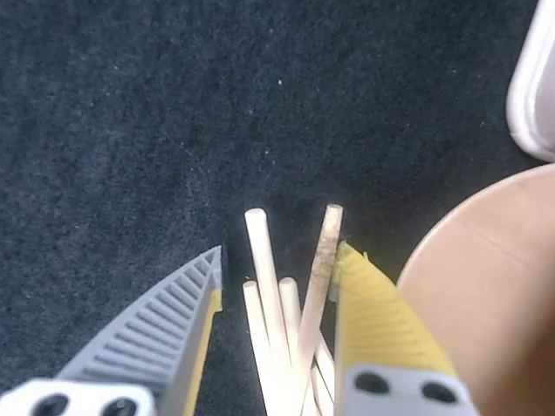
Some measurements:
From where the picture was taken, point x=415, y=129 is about 122 millimeters away.
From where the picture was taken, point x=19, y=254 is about 124 millimeters away.
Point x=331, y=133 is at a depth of 121 millimeters.
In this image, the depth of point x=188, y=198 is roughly 123 millimeters.
